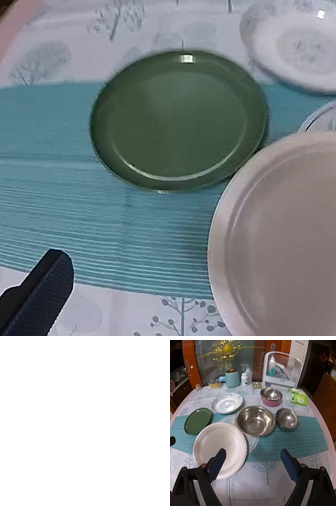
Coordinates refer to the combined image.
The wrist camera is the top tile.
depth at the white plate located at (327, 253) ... 25.9 centimetres
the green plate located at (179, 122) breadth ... 17.9 centimetres
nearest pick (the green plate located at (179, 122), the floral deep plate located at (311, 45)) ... the green plate
